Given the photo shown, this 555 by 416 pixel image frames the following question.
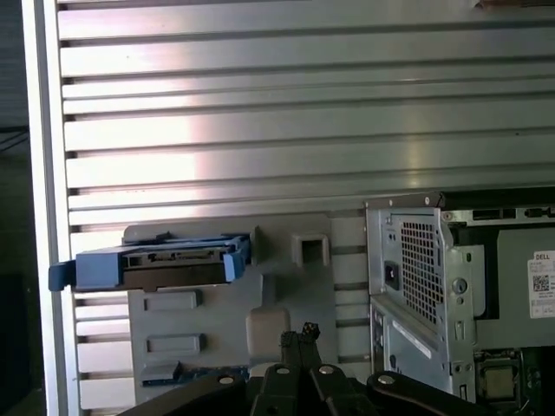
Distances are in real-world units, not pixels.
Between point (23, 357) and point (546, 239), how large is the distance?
1459 millimetres

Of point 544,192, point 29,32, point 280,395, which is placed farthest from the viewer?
point 29,32

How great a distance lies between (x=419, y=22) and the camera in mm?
370

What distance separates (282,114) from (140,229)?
194 millimetres

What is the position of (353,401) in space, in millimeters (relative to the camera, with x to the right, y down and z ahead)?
(20, 51, 91)

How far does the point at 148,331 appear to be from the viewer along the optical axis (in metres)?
0.358

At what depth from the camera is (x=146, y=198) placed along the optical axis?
36.7 centimetres

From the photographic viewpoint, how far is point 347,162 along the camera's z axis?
1.217 ft

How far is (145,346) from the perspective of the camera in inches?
13.73

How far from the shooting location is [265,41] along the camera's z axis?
1.206 feet

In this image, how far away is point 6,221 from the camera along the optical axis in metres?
1.182

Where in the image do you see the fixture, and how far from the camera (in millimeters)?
(208, 321), 360 millimeters

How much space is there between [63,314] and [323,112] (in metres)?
0.355

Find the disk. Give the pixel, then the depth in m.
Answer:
(160, 260), 0.214 m

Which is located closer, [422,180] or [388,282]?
[388,282]

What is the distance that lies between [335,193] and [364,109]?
9.7cm

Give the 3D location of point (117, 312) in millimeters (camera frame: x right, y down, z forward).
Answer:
(-172, 108, 366)

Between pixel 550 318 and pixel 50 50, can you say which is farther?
pixel 50 50

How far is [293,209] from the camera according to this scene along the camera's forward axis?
370 mm
